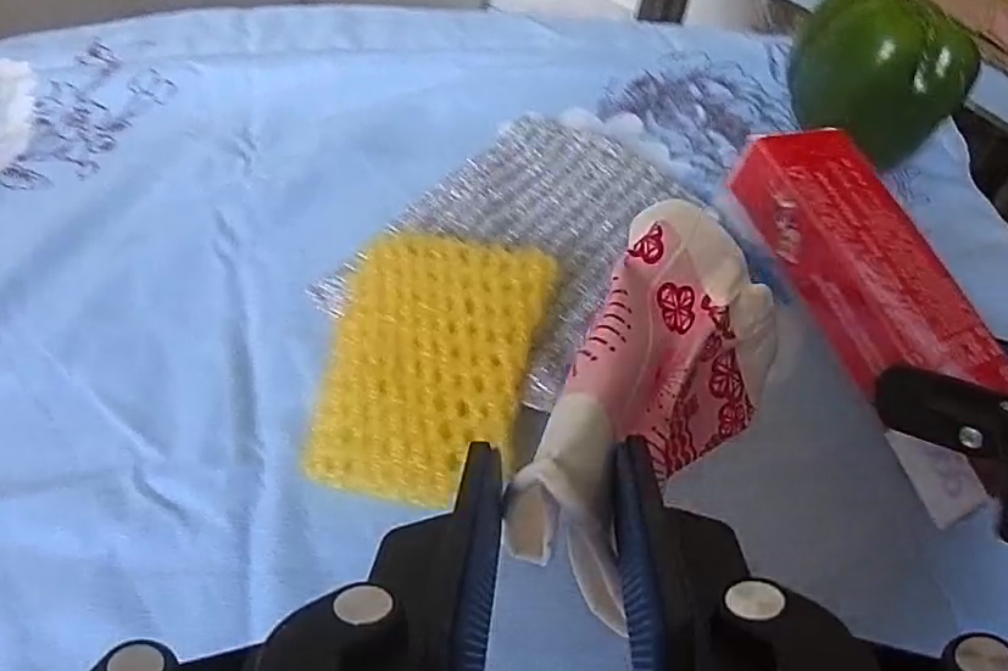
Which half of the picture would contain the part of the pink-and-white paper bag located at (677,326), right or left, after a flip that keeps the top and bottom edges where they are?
Left.
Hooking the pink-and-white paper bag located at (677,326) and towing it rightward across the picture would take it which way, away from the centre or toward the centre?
Away from the centre.
